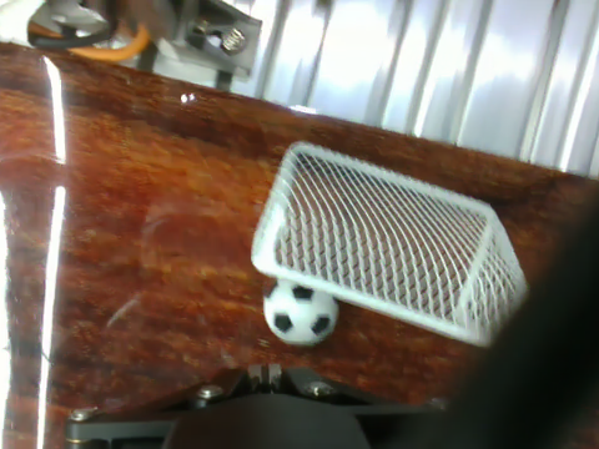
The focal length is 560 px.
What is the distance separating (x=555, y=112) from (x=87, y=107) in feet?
0.787

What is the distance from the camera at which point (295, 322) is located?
0.852 ft

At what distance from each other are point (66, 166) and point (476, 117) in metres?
0.210

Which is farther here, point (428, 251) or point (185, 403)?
point (428, 251)

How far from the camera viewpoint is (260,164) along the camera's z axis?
0.287 metres

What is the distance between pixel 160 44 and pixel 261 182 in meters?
0.083

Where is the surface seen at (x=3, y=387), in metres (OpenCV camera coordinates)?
(-0.151, 0.083, 0.283)

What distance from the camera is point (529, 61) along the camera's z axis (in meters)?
0.298

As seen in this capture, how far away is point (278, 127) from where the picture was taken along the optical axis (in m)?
0.287

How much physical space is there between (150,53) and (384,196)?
0.139 metres

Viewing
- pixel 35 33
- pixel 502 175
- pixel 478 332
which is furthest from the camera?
pixel 502 175

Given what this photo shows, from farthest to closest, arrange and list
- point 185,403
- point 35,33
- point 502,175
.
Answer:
point 502,175 → point 35,33 → point 185,403

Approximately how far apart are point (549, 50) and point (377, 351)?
0.180 metres

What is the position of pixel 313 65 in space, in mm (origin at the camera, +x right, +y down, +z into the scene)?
(7, -81, 288)

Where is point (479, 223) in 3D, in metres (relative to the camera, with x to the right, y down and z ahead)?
(0.093, 0.000, 0.296)

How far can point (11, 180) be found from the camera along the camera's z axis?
0.906 feet

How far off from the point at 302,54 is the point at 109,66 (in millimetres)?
97

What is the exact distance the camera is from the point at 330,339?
29.5 cm

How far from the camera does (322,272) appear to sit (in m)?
0.230

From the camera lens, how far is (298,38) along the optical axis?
0.942 feet

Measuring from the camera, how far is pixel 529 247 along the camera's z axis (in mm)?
301

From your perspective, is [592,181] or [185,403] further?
[592,181]
